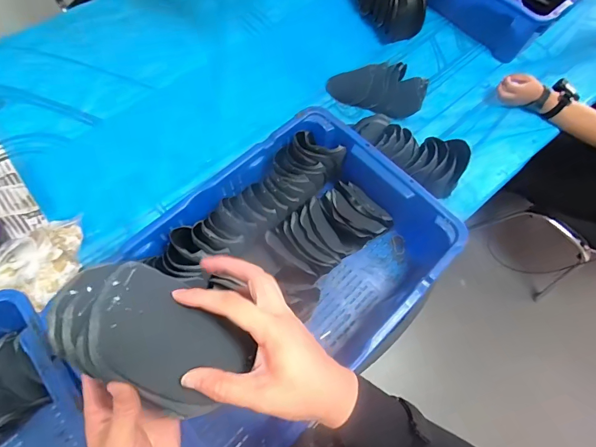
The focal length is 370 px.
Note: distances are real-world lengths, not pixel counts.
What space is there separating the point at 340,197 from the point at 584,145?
84.8 cm

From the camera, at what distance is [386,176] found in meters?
0.785

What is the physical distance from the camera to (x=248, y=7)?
1.195 m

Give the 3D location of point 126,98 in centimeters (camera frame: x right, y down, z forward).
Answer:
(-46.1, -33.7, 100.9)

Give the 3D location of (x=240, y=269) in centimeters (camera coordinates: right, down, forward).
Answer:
(-5.4, 4.3, 35.2)

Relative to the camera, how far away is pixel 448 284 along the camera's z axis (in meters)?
1.910

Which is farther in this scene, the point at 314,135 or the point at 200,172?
the point at 200,172

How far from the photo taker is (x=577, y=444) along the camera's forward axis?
1370mm

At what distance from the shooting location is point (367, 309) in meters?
0.823

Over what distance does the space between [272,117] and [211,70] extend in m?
0.229

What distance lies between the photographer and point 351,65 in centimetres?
116.5

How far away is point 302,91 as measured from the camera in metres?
1.115

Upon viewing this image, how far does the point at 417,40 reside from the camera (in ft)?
3.839

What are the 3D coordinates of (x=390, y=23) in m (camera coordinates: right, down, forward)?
(0.278, -0.601, 1.129)

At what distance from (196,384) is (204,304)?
6.3cm

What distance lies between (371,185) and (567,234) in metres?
0.995

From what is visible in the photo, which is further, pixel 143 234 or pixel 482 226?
pixel 482 226

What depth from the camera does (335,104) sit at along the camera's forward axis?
3.498 ft

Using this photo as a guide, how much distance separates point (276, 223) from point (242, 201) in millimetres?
84

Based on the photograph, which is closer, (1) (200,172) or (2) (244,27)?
(1) (200,172)

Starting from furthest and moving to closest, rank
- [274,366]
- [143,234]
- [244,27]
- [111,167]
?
[244,27], [111,167], [143,234], [274,366]

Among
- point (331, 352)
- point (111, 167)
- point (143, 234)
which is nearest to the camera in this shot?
point (143, 234)

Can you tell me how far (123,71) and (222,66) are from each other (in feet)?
0.890
